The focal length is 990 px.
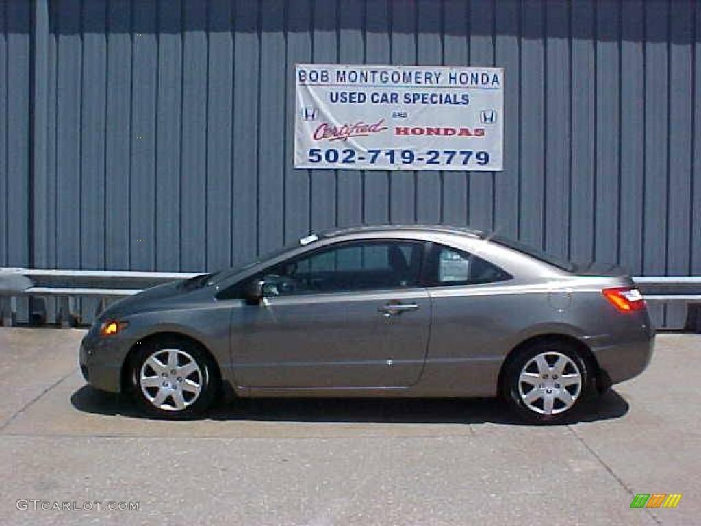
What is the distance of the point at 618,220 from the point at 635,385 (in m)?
2.89

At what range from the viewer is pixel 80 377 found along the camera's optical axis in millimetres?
8758

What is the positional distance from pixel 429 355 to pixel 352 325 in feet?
1.96

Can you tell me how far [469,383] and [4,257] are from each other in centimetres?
625

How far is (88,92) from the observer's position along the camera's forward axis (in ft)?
36.0

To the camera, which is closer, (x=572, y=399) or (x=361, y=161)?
(x=572, y=399)

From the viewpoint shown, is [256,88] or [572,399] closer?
[572,399]

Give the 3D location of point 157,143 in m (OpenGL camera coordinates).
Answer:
(-2.13, 1.32, -10.95)

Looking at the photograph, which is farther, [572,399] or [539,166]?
[539,166]

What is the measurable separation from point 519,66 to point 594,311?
178 inches

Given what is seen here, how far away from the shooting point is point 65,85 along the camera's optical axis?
1098 centimetres

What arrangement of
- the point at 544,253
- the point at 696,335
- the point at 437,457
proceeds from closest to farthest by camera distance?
1. the point at 437,457
2. the point at 544,253
3. the point at 696,335

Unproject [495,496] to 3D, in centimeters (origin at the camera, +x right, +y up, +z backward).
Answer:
(85, -135, -574)

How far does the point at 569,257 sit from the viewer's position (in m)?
11.0

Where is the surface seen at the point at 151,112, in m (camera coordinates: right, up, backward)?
(-2.20, 1.66, -10.94)

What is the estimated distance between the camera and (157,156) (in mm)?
10953

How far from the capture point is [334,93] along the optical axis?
1088cm

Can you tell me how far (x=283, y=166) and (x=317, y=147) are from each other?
43cm

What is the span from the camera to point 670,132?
36.0 ft

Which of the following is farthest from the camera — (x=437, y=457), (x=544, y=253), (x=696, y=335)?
(x=696, y=335)

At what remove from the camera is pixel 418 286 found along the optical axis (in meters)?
7.26

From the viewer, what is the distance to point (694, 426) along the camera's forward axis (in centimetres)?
730

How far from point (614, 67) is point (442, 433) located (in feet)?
18.4
